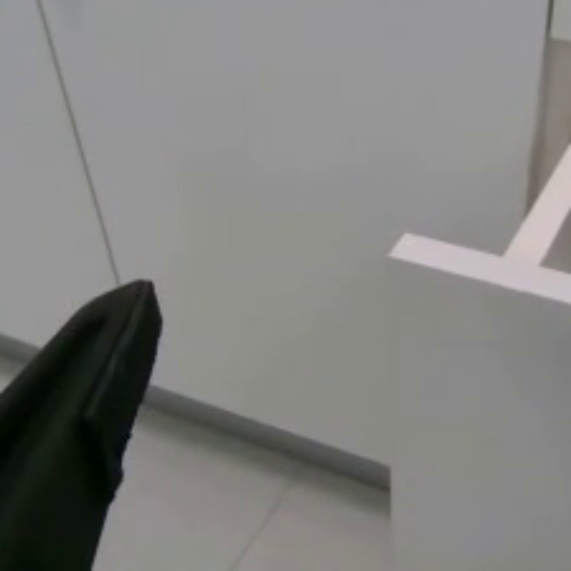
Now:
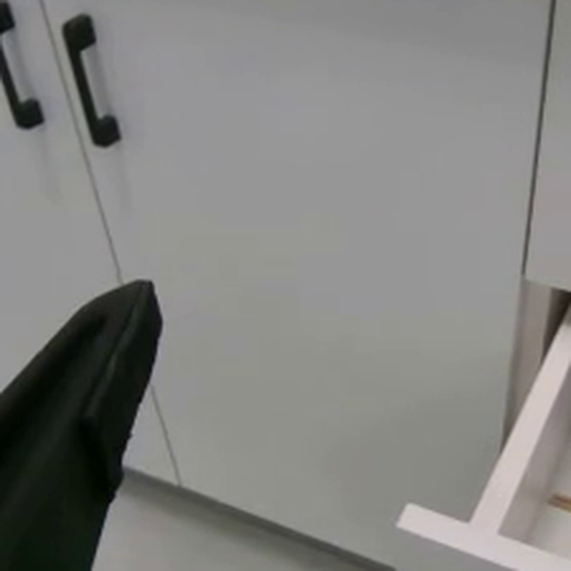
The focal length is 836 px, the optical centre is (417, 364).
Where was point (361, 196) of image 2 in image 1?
out of view
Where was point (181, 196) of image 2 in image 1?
out of view
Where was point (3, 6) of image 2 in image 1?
out of view
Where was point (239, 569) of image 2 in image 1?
[216, 486]
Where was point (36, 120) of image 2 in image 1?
out of view
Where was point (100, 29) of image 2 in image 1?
out of view
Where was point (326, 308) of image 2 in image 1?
[309, 117]
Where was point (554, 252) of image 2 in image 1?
out of view
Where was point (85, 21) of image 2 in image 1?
out of view
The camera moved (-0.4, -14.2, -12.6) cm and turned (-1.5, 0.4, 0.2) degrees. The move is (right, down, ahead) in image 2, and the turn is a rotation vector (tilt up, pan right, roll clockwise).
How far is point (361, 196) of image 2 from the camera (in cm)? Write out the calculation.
In image 1: out of view, so can't triangulate
Depth: about 62.2 cm
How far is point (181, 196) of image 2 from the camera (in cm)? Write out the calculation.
In image 1: out of view, so can't triangulate
Depth: about 69.5 cm
